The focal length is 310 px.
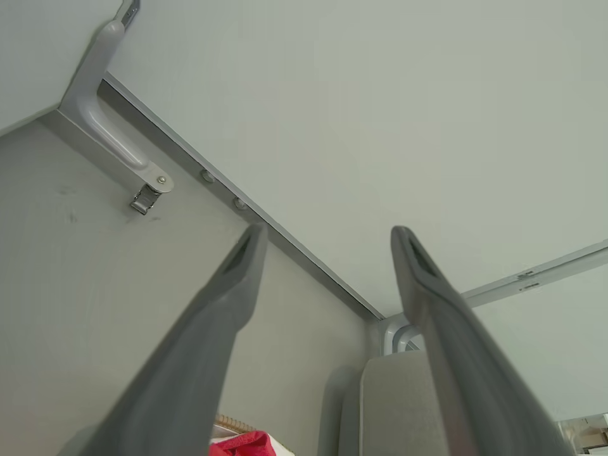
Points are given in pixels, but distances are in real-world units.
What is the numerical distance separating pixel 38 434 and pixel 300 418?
444 mm

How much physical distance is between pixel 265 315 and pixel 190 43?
0.553 m

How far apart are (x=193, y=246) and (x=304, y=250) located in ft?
0.902

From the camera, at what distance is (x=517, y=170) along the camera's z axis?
0.566 meters

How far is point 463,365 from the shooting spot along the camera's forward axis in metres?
0.060

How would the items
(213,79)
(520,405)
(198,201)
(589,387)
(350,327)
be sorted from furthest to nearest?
(589,387) > (350,327) > (198,201) > (213,79) > (520,405)

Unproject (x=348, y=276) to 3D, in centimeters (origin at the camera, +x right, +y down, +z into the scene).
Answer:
(12.1, 13.1, 83.9)

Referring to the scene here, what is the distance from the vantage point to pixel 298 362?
28.07 inches

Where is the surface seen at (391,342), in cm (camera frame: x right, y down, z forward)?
(26.0, 33.9, 91.0)

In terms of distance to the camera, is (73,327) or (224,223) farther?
(224,223)

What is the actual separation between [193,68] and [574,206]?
79.2 cm

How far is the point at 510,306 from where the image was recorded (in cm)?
82.4

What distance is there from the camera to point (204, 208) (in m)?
0.708

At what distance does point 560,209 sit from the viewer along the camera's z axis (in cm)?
60.7

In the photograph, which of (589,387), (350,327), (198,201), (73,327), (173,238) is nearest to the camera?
(73,327)

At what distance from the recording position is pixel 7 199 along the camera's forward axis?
17.47 inches

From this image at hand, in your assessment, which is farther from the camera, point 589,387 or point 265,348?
point 589,387

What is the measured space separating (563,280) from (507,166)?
0.402m

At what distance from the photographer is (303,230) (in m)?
0.753

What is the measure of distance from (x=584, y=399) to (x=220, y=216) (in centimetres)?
149.6

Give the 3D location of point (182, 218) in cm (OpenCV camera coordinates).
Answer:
(-25.2, -2.0, 65.4)

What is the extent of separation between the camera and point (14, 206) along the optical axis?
446 mm

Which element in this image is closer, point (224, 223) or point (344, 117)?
point (344, 117)
